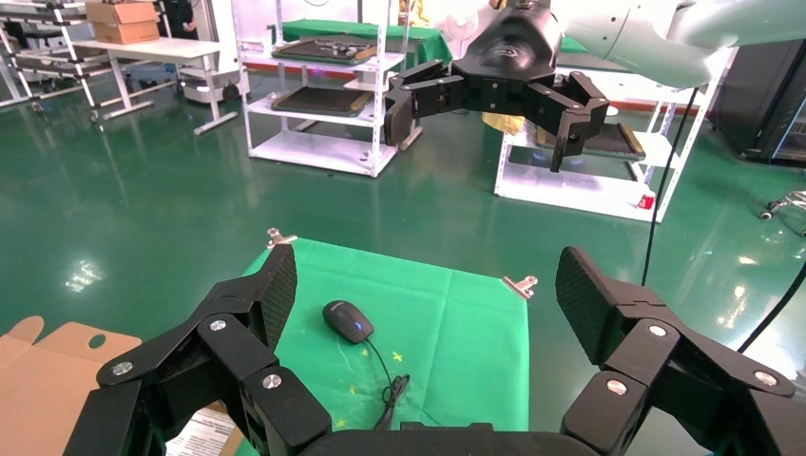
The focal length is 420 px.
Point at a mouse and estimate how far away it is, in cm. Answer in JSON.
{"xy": [345, 318], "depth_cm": 72.8}
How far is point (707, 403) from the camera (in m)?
0.096
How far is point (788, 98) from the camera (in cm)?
318.0
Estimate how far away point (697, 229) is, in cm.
250.0
